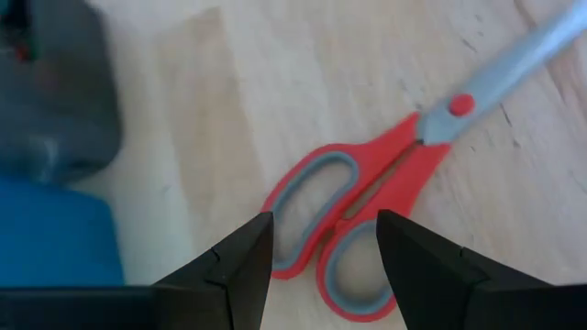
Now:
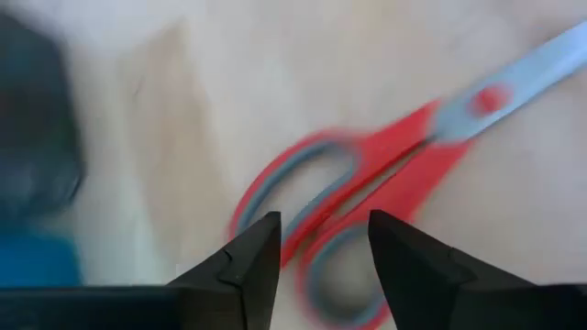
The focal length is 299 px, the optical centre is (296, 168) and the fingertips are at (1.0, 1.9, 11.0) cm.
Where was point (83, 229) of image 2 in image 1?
[120, 193]
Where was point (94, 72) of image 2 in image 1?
[133, 46]
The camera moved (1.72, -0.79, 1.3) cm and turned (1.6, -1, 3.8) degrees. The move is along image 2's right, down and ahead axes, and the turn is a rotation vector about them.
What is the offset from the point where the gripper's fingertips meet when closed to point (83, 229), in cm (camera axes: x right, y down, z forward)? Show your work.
Match in image 1: (120, 193)
Lens distortion: small
With the camera's turn undone = (120, 193) rotated by (-1.6, 1, -3.8) degrees = (129, 213)
Disparity in x = 129 - 83 = 46 px
Pixels from centre = 129 - 296 = -167 px
Depth = (focal length * move right - pixels from centre * move ahead) / disparity = (299 * 1.72 - (-167) * 1.3) / 46 = (514.28 - (-217.1)) / 46 = 731.38 / 46 = 15.9 cm
Right of the camera ~ -11.5 cm
Down from the camera ~ 3.3 cm
Offset = (right, down, depth) - fingertips = (-11.5, 3.3, 15.9) - (1.0, 1.9, 11.0) = (-12.5, 1.4, 4.9) cm
Would closing now pinch that exact spot? no
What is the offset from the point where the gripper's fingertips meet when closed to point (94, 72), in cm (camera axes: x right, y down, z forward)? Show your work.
Match in image 1: (133, 46)
Lens distortion: small
With the camera's turn undone = (133, 46) rotated by (-1.6, 1, -3.8) degrees = (134, 67)
Disparity in x = 134 - 94 = 40 px
Pixels from centre = 134 - 296 = -162 px
Depth = (focal length * move right - pixels from centre * move ahead) / disparity = (299 * 1.72 - (-162) * 1.3) / 40 = (514.28 - (-210.6)) / 40 = 724.88 / 40 = 18.1 cm
Right of the camera ~ -12.4 cm
Down from the camera ~ -5.9 cm
Offset = (right, down, depth) - fingertips = (-12.4, -5.9, 18.1) - (1.0, 1.9, 11.0) = (-13.4, -7.8, 7.1) cm
Would closing now pinch that exact spot? no
